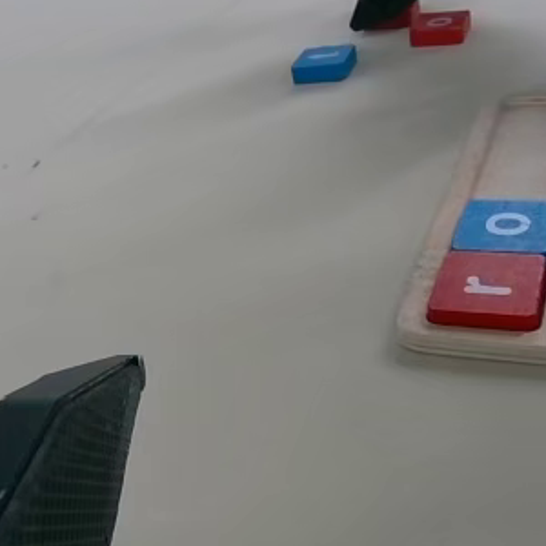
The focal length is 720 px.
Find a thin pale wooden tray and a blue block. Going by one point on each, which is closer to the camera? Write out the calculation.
Thin pale wooden tray: pixel (535, 146), depth ≈ 30.7 cm
Blue block: pixel (324, 62), depth ≈ 40.3 cm
Compare the depths: 30.7 < 40.3
Closer to the camera: thin pale wooden tray
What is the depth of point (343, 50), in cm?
41.2
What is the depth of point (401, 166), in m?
0.320
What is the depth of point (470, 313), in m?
0.219
